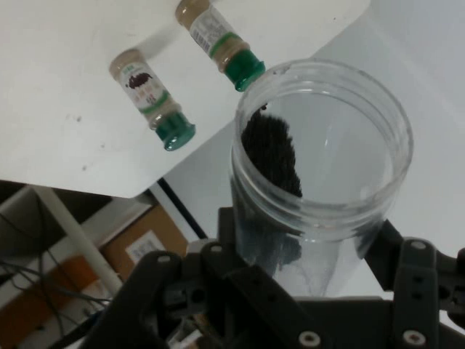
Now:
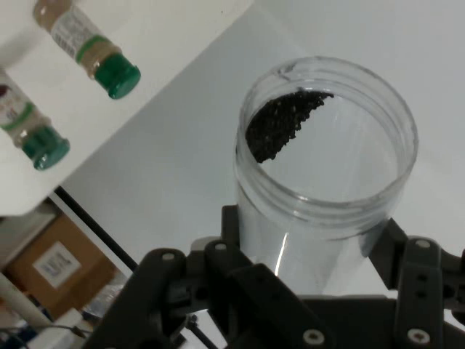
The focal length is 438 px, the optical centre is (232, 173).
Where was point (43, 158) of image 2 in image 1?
[173, 140]
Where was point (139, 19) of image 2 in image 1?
[260, 22]
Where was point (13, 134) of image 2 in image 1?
[150, 117]
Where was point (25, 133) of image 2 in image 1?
[159, 117]
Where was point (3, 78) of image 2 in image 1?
[145, 68]
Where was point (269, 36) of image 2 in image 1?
[376, 46]
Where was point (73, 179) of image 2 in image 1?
[171, 173]
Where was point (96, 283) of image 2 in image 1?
hidden
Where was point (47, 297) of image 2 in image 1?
hidden
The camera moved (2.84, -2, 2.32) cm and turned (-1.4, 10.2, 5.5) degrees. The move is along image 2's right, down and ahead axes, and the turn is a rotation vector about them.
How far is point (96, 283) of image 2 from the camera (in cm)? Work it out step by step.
Same point in image 1: hidden, so can't triangulate
Depth ≈ 127.4 cm
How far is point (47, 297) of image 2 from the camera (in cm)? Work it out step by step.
Same point in image 1: hidden, so can't triangulate
Depth ≈ 126.3 cm
